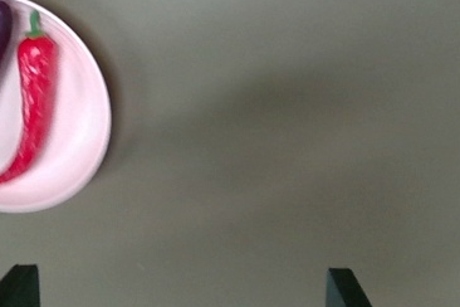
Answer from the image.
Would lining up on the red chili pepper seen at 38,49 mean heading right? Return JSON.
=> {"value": false}
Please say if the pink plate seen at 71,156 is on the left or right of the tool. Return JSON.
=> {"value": "left"}
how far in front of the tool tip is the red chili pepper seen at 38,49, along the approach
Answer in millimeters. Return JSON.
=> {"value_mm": 252}
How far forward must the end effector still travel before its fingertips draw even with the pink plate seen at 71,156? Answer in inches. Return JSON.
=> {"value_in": 11.4}
